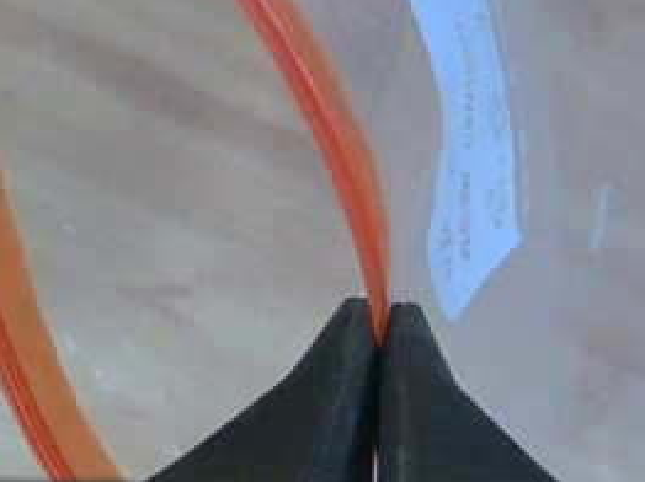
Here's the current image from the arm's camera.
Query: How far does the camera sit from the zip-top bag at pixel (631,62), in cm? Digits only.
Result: 35.6
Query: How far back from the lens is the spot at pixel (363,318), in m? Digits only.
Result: 0.135
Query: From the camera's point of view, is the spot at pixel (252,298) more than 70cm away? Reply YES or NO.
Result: NO
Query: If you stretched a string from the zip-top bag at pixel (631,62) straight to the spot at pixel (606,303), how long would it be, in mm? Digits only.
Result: 93
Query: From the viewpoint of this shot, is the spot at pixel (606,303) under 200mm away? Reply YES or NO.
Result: NO
